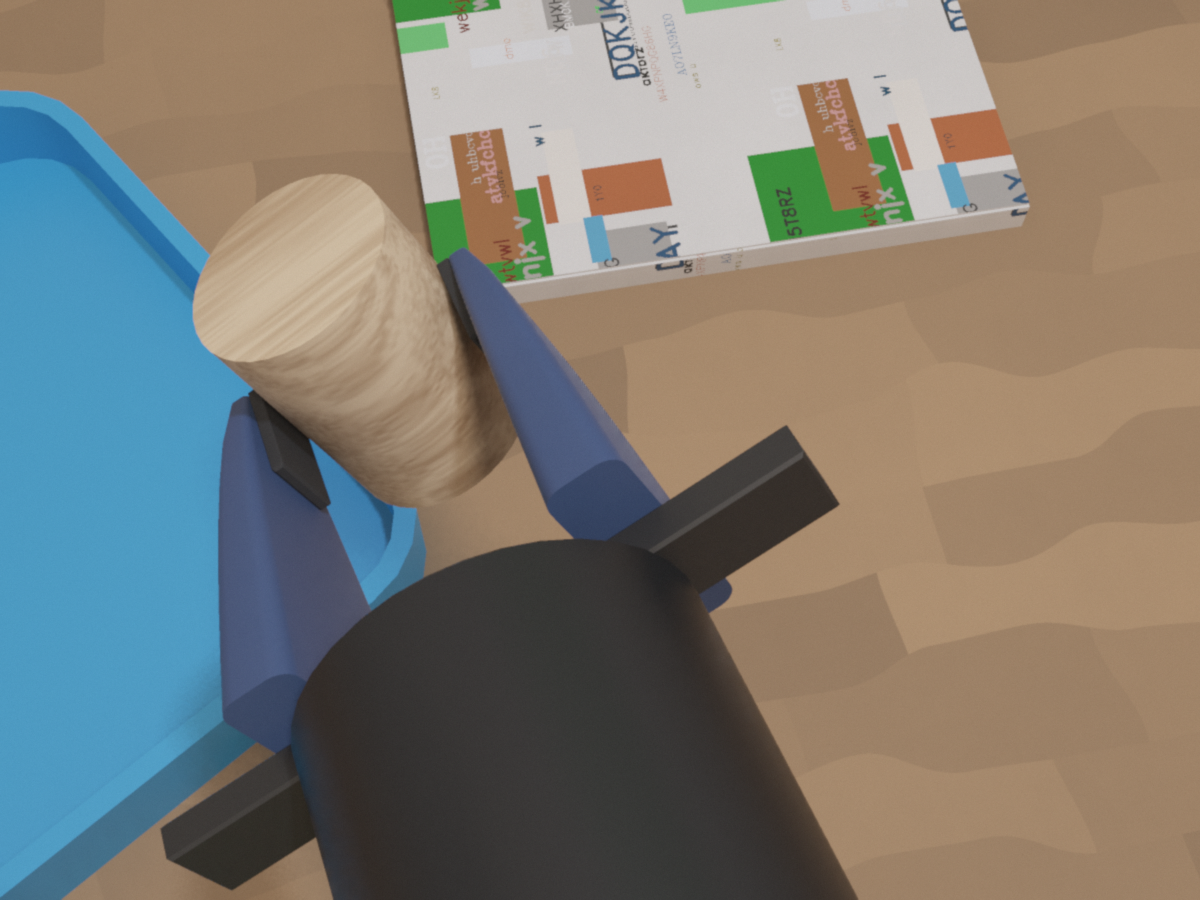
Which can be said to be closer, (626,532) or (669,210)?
(626,532)

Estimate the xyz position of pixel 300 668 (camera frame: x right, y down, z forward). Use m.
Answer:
(-0.040, 0.029, 0.214)

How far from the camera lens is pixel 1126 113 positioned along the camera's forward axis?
0.60m

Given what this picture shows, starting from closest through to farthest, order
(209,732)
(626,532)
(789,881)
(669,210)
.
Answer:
1. (789,881)
2. (626,532)
3. (209,732)
4. (669,210)

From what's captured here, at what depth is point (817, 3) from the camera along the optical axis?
611 mm

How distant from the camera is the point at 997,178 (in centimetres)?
57.6

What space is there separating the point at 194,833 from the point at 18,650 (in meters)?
0.32

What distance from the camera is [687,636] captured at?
0.648 ft

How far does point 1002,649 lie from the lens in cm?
51.3

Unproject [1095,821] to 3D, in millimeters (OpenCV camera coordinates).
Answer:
(149, 112, 490)

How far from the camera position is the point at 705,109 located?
1.932 ft

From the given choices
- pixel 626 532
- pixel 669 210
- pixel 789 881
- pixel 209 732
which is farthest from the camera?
pixel 669 210

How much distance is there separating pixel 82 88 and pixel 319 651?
0.45 meters

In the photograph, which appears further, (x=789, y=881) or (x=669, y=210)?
(x=669, y=210)

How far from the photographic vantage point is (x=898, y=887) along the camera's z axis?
0.48 metres

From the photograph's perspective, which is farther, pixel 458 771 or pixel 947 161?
pixel 947 161

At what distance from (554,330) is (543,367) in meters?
0.34

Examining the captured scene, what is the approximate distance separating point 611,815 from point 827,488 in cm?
6.2

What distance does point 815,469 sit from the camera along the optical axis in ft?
0.69

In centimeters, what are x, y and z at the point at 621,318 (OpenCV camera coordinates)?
(0.7, -4.6, 56.6)

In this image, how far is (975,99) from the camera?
23.28 inches

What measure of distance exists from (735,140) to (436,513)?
174 millimetres

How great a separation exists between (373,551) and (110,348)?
12.1 cm
